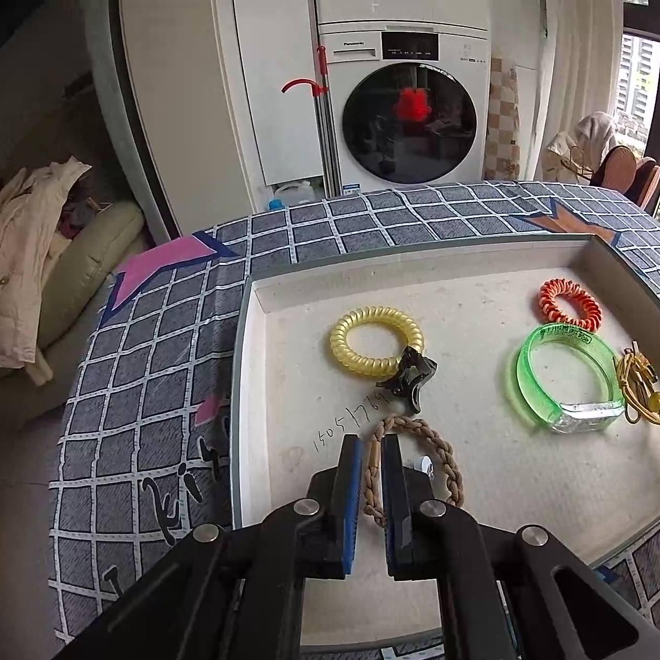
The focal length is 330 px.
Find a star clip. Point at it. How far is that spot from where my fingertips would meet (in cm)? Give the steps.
Where the fingertips would meet: pixel (372, 445), depth ~ 13.1 cm
Star clip: pixel (414, 372), depth ~ 17.0 cm
Forward = object depth - fingertip depth = 17.0 - 13.1 = 3.9 cm
Right of the fingertips ~ 2.2 cm
Down from the fingertips ~ -2.9 cm
Straight-line distance = sqrt(forward**2 + right**2 + down**2) = sqrt(3.9**2 + 2.2**2 + (-2.9)**2) = 5.3 cm
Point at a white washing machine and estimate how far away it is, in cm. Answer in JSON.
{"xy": [391, 144], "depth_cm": 97.9}
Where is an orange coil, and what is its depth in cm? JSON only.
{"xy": [558, 286], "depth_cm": 21.4}
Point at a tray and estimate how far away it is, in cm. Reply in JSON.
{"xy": [596, 489], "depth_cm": 13.2}
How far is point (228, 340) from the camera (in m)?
0.21
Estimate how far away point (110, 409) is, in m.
0.18
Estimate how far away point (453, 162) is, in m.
1.06
